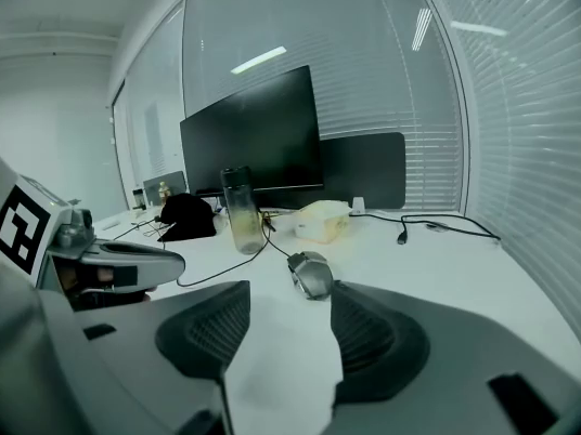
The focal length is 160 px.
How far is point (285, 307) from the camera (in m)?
0.213
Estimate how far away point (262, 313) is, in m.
0.207
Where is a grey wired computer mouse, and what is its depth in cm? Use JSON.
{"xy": [312, 275], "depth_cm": 22.8}
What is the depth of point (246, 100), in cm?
47.7
